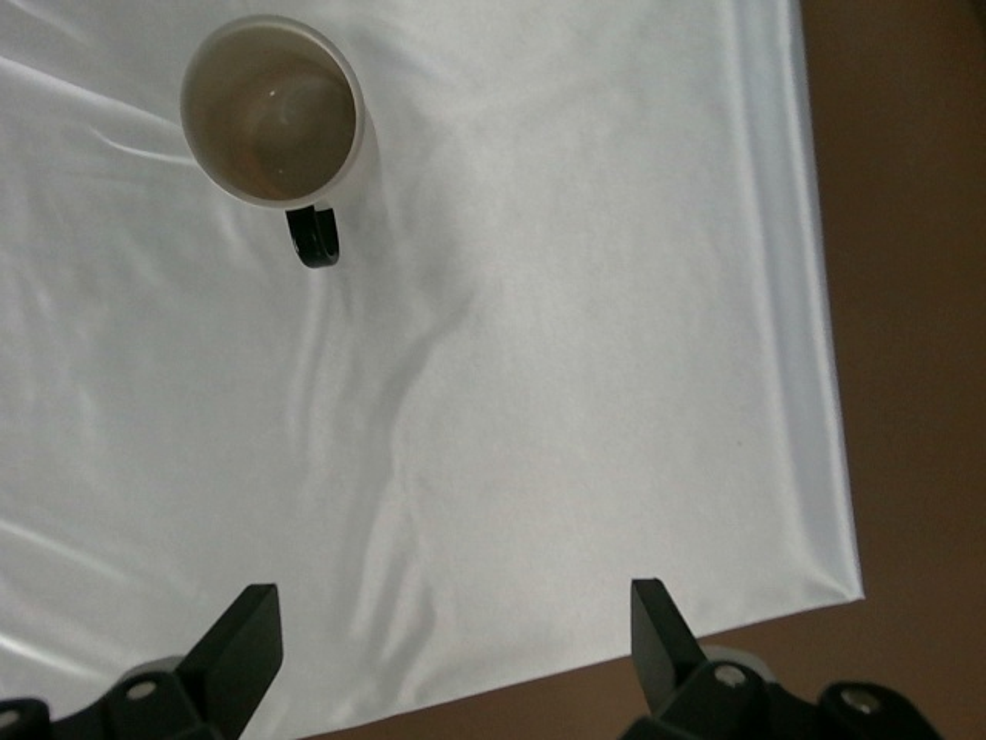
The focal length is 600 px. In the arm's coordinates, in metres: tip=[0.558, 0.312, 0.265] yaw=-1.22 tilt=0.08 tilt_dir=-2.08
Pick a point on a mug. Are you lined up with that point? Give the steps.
Mug: at (275, 113)
Where the gripper would land: (457, 390)
Gap right in the image ≈ -0.112 m
Gap up in the image ≈ 0.184 m
Image right, in the arm's axes = (cos(yaw), sin(yaw)) = (cos(-1.22), sin(-1.22)) = (0.344, -0.939)
Image up, in the arm's axes = (-sin(yaw), cos(yaw)) = (0.939, 0.344)
Move = gap right × image right + gap up × image up = -0.112 × (0.344, -0.939) + 0.184 × (0.939, 0.344) = (0.134, 0.168) m
New position = tip + move = (0.558, 0.312) + (0.134, 0.168) = (0.692, 0.480) m
Distance to move = √(0.134² + 0.168²) = 0.215 m
Lined up (within 0.02 m)? 0.215 ≥ 0.02, so no
